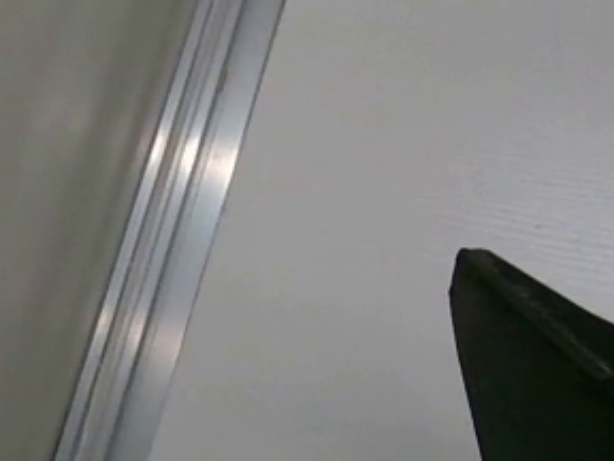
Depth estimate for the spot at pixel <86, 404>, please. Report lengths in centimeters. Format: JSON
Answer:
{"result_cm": 56.0}
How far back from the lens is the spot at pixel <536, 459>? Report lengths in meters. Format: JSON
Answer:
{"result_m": 0.109}
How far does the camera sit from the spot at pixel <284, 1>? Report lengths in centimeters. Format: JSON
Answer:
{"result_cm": 56.4}
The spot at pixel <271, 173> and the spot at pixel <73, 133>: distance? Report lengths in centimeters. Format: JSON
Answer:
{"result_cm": 12.7}
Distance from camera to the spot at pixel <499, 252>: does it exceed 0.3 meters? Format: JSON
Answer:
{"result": true}
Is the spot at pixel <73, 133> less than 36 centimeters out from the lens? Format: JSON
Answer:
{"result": false}
